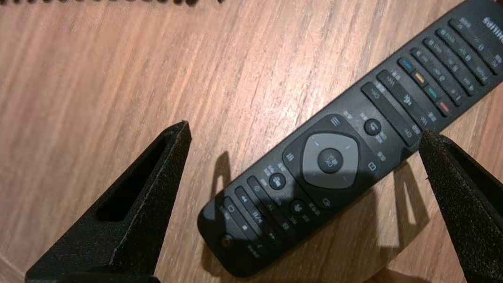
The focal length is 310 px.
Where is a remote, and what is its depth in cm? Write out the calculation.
Pixel: (338, 159)
Edges: (334, 99), (391, 170)
Size in pixels = √((391 − 334)² + (170 − 99)²) = 91 px
Actual size ≈ 4.9 cm
Depth = focal length × actual size / size in pixels = 310 × 4.9 / 91 = 16.7 cm
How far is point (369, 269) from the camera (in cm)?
17.7
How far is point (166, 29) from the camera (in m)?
0.199
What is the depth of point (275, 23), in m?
0.197
